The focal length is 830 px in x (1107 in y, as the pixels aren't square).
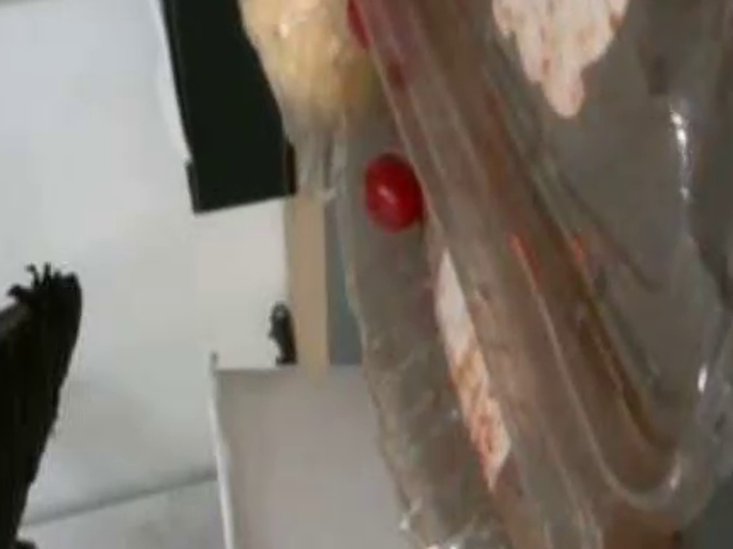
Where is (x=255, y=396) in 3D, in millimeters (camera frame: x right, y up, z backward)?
(-51, -42, -382)

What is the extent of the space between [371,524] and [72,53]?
2.003 ft

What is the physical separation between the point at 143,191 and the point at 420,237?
0.671 meters

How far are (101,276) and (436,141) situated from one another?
81.5 cm

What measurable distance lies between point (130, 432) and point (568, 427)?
1.019 meters

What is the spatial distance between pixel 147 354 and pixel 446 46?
88.0cm

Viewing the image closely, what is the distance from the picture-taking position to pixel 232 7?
0.666 metres

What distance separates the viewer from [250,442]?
359 millimetres

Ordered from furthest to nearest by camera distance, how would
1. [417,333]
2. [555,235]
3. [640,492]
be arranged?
[417,333] → [555,235] → [640,492]

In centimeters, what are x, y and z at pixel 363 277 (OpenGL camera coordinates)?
(-0.1, -0.1, -31.4)

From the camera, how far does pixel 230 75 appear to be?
2.295ft

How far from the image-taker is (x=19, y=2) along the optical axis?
2.617 feet

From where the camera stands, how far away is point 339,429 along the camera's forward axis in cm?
37.7

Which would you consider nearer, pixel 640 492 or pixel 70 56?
pixel 640 492

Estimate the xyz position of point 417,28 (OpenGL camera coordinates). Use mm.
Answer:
(15, 54, -242)

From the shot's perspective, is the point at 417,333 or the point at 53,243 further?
the point at 53,243

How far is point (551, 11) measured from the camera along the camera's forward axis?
16.3cm

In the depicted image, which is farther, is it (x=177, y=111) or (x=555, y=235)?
(x=177, y=111)

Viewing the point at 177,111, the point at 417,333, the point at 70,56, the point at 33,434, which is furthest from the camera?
the point at 70,56

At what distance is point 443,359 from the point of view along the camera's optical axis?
0.275 metres

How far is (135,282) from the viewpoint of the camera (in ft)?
3.225

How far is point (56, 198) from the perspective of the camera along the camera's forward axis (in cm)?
89.7

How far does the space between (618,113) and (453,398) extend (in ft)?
0.433
